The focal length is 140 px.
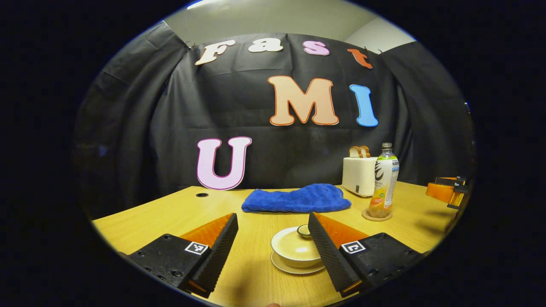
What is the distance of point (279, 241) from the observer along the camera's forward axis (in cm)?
14.3

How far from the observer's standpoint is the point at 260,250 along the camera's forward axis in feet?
0.59

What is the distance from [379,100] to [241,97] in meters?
0.80

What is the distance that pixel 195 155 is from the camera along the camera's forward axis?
631 millimetres

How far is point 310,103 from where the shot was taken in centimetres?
61.4

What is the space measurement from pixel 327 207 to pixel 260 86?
0.68 m

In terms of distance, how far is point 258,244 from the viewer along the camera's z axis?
7.85 inches

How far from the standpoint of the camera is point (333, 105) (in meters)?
0.61

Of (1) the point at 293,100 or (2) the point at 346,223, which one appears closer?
(2) the point at 346,223

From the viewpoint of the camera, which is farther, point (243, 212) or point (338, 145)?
point (338, 145)

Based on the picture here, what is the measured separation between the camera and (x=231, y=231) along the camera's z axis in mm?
111

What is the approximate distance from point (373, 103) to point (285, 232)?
822mm

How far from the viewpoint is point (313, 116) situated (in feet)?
2.04

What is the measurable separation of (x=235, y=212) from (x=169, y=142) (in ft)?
1.71

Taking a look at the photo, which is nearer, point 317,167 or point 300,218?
point 300,218

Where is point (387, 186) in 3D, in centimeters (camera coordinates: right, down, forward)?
(24.6, 7.4, 20.8)

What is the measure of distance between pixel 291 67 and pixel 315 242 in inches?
33.53

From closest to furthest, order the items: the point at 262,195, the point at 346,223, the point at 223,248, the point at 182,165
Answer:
the point at 223,248 < the point at 346,223 < the point at 262,195 < the point at 182,165

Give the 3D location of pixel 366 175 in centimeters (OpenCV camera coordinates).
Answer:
(32.2, 7.8, 38.3)

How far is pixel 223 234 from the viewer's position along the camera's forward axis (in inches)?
3.55

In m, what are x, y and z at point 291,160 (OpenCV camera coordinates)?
(0.089, 0.025, 0.644)

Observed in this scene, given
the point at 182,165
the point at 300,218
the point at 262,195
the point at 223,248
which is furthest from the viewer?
the point at 182,165

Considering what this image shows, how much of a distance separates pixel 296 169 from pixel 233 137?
13.92 inches
